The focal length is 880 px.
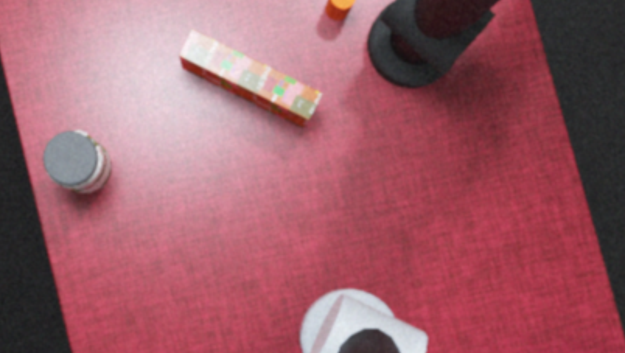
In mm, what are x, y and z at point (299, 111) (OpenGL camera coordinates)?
(-17, 80, -1095)

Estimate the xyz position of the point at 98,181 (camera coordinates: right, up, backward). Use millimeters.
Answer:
(-267, -6, -1084)

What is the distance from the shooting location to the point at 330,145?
1.181 m

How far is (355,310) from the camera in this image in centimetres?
98.6

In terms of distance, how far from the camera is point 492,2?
2.852 ft

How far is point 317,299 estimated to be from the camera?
3.818ft

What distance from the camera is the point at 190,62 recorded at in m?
1.099

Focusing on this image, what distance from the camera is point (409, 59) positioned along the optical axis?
1143 millimetres

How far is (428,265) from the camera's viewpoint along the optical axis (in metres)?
1.182

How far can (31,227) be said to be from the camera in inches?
69.87

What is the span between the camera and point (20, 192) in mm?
1778
